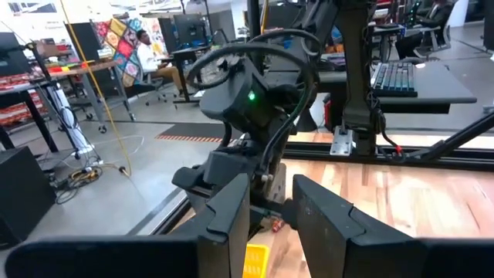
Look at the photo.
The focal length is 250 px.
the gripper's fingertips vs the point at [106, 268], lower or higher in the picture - higher
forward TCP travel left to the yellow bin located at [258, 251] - 20 centimetres
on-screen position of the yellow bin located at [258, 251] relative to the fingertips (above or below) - below
